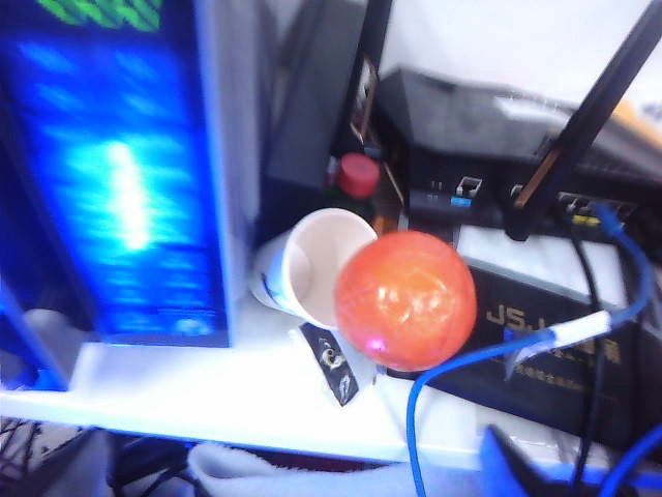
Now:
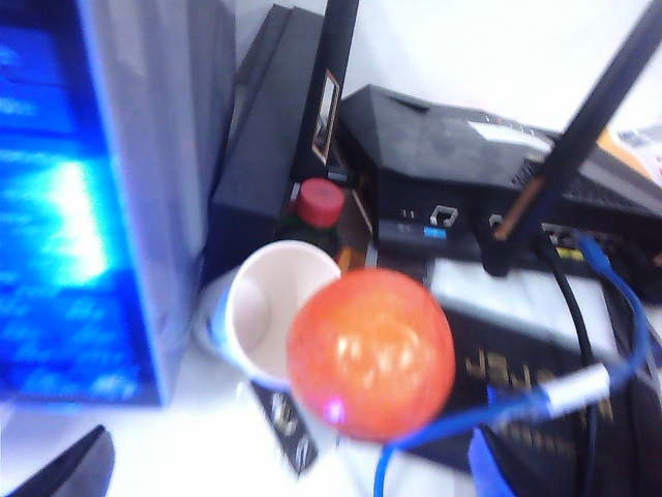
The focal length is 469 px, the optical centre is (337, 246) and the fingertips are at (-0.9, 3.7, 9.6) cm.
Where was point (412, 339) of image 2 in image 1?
[440, 287]
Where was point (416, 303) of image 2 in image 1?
[444, 260]
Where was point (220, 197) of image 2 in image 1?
[271, 171]
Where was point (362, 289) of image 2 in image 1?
[397, 247]
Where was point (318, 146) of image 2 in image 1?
[355, 125]
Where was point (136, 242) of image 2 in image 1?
[224, 207]
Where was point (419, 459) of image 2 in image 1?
[445, 395]
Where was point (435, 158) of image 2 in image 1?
[462, 135]
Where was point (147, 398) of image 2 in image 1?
[218, 337]
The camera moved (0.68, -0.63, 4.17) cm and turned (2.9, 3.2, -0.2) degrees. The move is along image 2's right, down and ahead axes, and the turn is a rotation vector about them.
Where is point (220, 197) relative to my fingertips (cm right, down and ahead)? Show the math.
Match in image 1: (271, 171)
Lens distortion: small
Without the rotation = (271, 171) rotated by (-2.9, -3.2, 0.2) degrees = (245, 194)
Shift in x = 245 - 220 = 25 px
Pixels from centre = 245 - 337 = -92 px
Depth = (focal length · move right - pixels from centre · move ahead) / shift = (469 · 0.68 - (-92) · 4.17) / 25 = (318.92 - (-383.64)) / 25 = 702.56 / 25 = 28.1 cm
Right of the camera = (x - centre x) · depth / focal length = (220 - 337) · 28.1 / 469 = -7.0 cm
Down from the camera = (y - centre y) · depth / focal length = (197 - 246) · 28.1 / 469 = -2.9 cm
Offset = (right, down, depth) - fingertips = (-7.0, -2.9, 28.1) - (-0.9, 3.7, 9.6) = (-6.1, -6.6, 18.5) cm
Between the fingers? no
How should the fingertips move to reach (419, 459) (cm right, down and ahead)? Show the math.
Match in image 1: (445, 395)
Lens distortion: small
Without the rotation = (445, 395) rotated by (-2.9, -3.2, 0.2) degrees = (419, 420)
Shift in y = 420 - 459 = -39 px
Pixels from centre = 420 - 246 = 174 px
Depth = (focal length · move down - pixels from centre · move ahead) / shift = (469 · (-0.63) - 174 · 4.17) / (-39) = (-295.47 - 725.58) / (-39) = -1021.05 / (-39) = 26.2 cm
Right of the camera = (x - centre x) · depth / focal length = (419 - 337) · 26.2 / 469 = 4.6 cm
Down from the camera = (y - centre y) · depth / focal length = (459 - 246) · 26.2 / 469 = 11.9 cm
Offset = (right, down, depth) - fingertips = (4.6, 11.9, 26.2) - (-0.9, 3.7, 9.6) = (5.5, 8.2, 16.6) cm
Between the fingers? no
